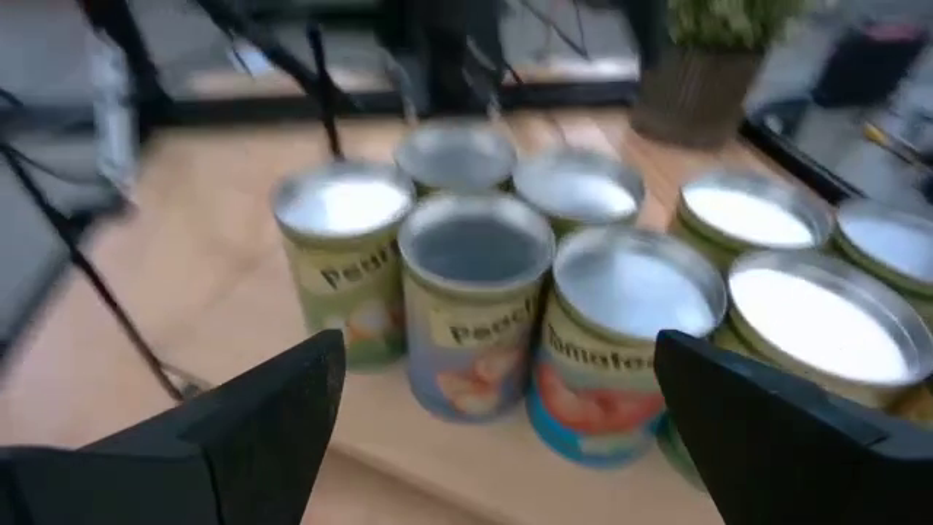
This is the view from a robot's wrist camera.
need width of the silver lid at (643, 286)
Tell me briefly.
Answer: 6.6 cm
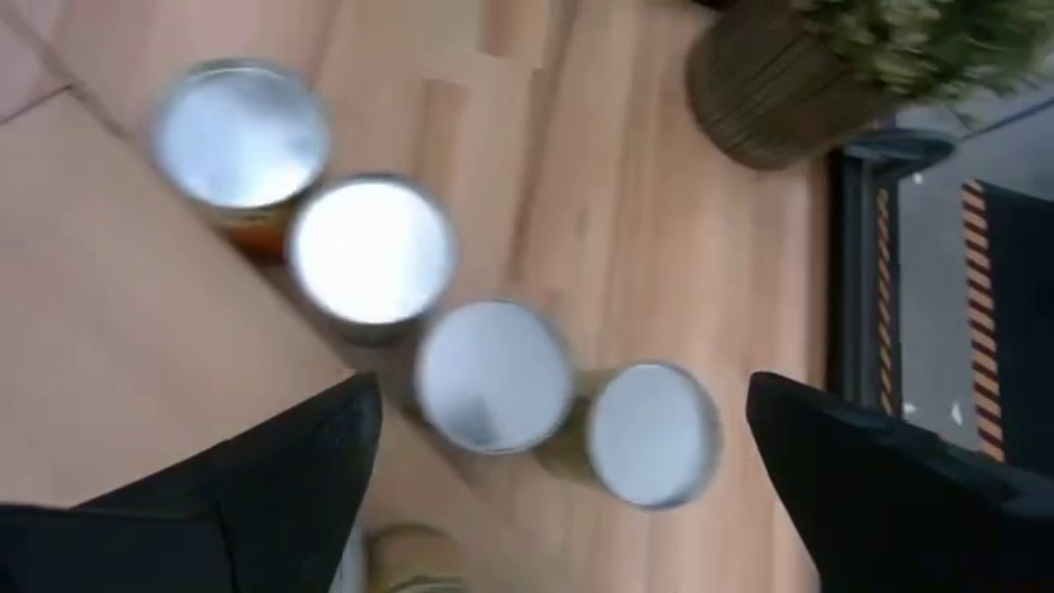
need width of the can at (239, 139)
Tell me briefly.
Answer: 6.9 cm
